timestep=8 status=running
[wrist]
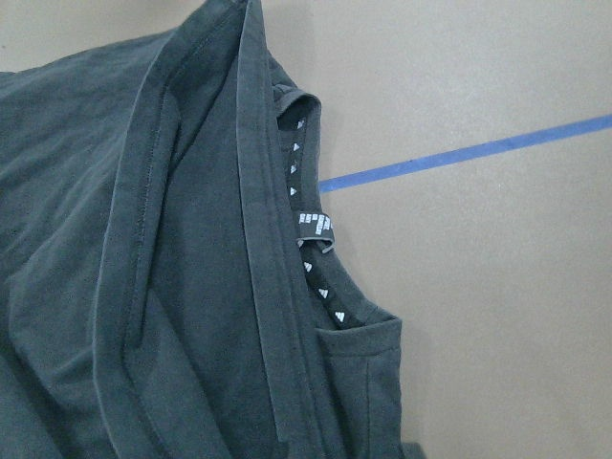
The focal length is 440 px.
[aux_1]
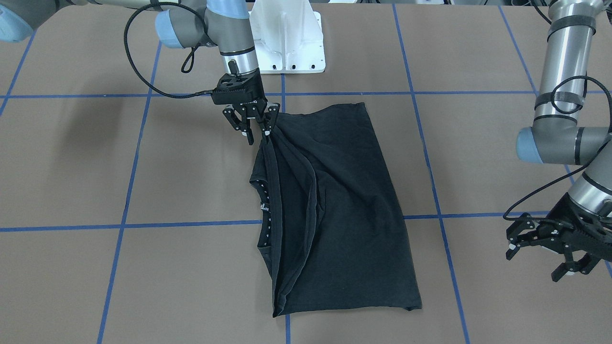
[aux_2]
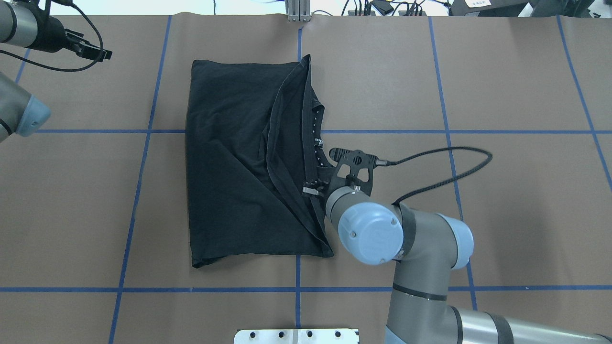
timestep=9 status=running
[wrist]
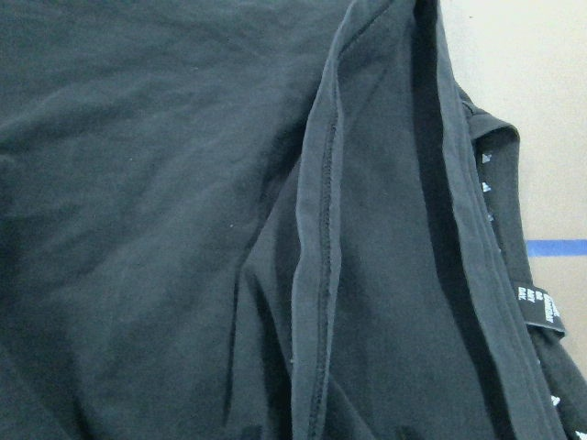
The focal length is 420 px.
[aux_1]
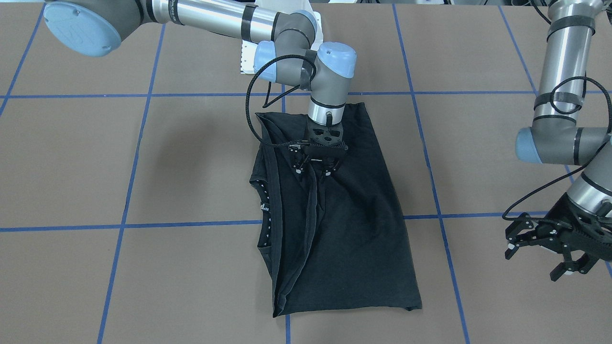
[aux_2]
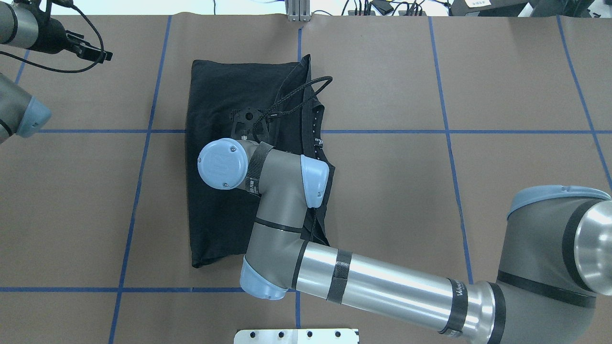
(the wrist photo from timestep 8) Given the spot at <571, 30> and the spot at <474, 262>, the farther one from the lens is the spot at <571, 30>.
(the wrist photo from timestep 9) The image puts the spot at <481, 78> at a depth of 297 mm.
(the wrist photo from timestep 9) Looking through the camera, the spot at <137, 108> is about 241 mm away.
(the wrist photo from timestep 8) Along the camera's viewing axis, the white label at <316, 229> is 278 mm out.
